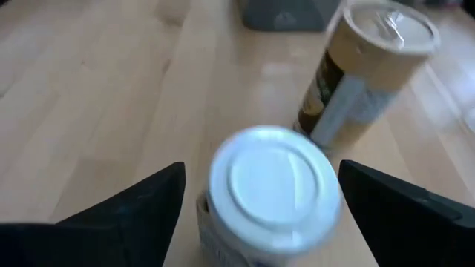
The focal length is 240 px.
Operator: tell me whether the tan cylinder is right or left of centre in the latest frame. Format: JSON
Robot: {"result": "right"}
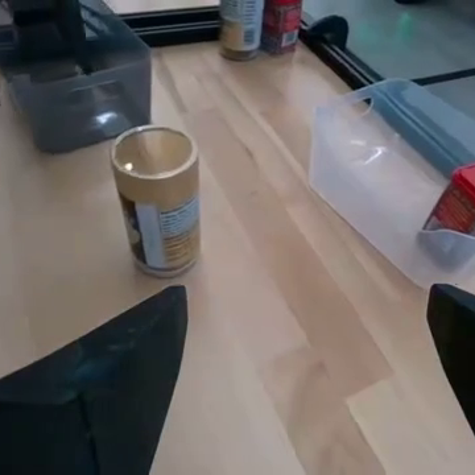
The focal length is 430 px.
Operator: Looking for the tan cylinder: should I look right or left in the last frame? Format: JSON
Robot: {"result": "left"}
